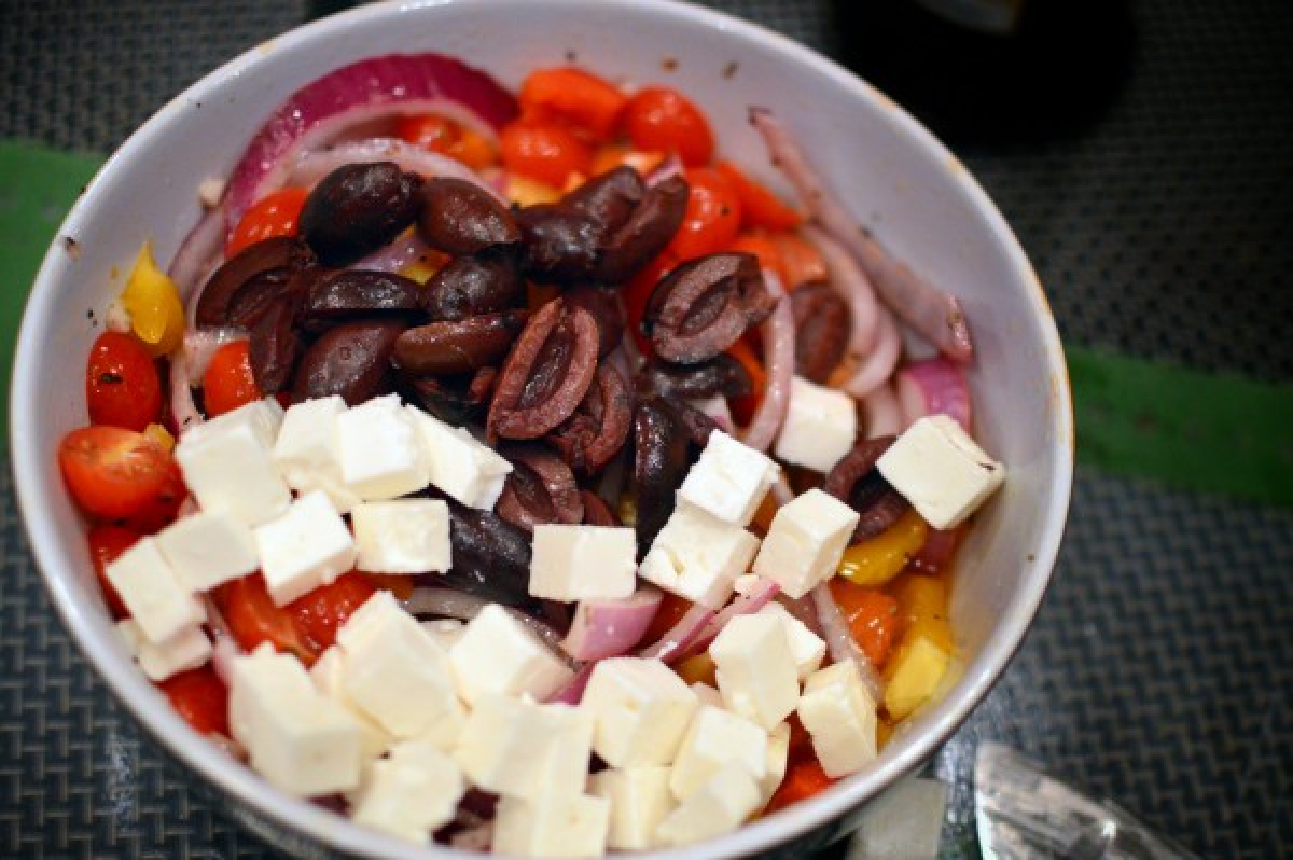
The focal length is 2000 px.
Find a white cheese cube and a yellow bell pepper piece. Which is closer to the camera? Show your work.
White cheese cube: pixel (399, 673), depth ≈ 34.2 cm
Yellow bell pepper piece: pixel (154, 304), depth ≈ 40.1 cm
Comparison: 34.2 < 40.1
Closer: white cheese cube
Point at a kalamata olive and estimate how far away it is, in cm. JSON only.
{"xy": [457, 343], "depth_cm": 38.0}
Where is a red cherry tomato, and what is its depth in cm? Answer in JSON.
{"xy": [119, 473], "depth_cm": 36.7}
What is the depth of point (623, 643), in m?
0.378
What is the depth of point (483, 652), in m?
0.354
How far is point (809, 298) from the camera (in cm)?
44.0
